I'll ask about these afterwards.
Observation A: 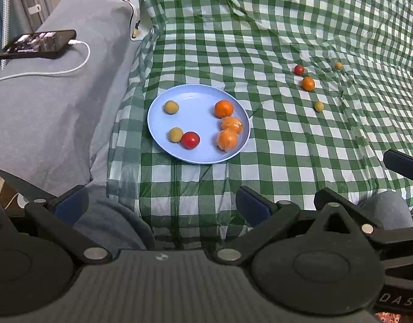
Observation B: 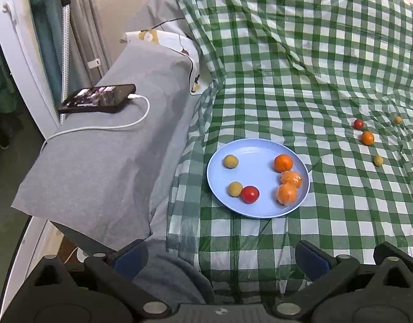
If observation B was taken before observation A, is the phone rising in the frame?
yes
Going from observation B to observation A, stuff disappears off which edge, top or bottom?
top
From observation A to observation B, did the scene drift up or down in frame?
down
